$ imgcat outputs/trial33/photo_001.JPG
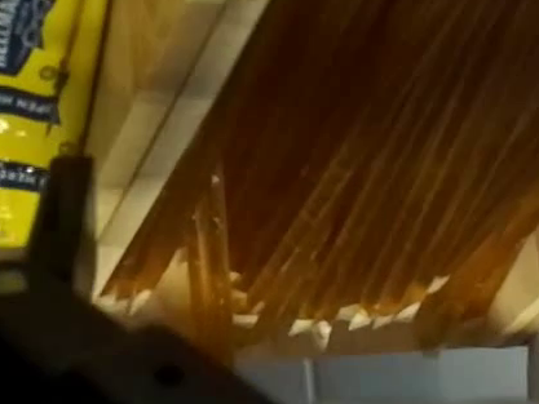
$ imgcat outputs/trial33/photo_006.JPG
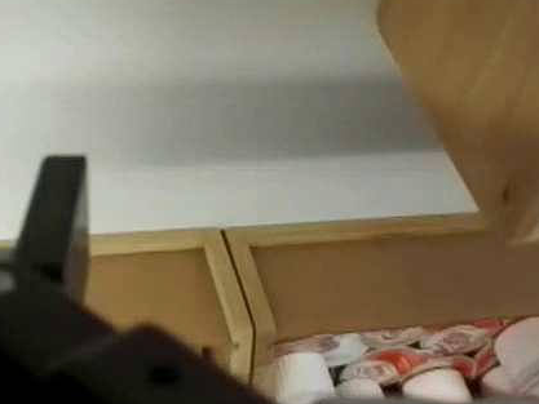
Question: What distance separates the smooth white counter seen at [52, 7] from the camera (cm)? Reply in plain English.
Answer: Approximately 26.7 cm.

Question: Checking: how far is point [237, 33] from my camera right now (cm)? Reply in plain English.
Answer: Point [237, 33] sits about 29.4 cm away.

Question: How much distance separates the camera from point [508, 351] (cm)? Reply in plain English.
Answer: I'd estimate 41.2 cm.

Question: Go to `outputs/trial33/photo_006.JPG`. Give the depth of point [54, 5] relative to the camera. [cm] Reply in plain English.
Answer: 26.6 cm, roughly.

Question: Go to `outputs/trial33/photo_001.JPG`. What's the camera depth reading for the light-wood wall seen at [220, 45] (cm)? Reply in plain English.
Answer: I'd estimate 16.4 cm.

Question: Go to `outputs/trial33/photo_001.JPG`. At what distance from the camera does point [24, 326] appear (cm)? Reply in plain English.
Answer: About 10.7 cm from the camera.

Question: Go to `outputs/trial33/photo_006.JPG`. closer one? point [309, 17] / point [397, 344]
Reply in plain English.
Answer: Point [309, 17], it seems.

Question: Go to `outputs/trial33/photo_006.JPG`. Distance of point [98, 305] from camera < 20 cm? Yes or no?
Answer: no

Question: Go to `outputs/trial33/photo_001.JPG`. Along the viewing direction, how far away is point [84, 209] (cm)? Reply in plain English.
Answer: Estimated at 13.9 cm.

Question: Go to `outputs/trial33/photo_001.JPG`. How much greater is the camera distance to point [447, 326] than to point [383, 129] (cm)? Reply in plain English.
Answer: Point [447, 326] sits 8.3 cm further back.

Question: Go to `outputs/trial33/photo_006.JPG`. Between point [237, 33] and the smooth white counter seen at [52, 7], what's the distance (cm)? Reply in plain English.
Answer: Estimated: 6.0 cm.

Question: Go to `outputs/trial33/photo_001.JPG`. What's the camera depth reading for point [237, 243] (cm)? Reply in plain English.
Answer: About 26.2 cm from the camera.

